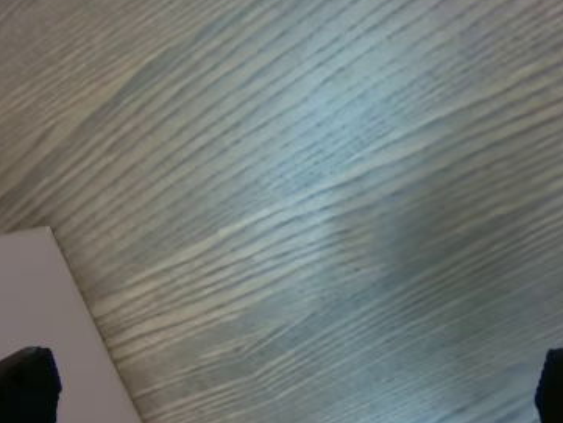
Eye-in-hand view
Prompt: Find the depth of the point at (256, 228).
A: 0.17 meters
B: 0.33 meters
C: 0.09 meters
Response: B

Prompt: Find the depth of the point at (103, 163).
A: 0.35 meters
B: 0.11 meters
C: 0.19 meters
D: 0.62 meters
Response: A

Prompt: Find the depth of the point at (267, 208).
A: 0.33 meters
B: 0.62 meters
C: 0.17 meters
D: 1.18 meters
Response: A

